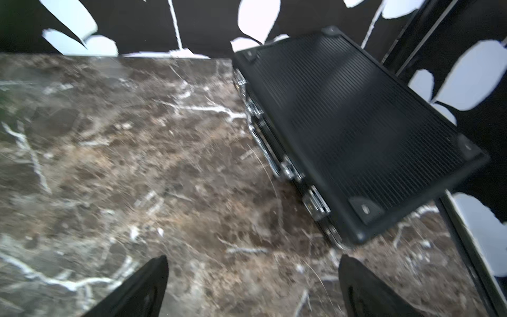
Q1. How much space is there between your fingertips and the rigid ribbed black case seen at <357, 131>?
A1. 19.1 cm

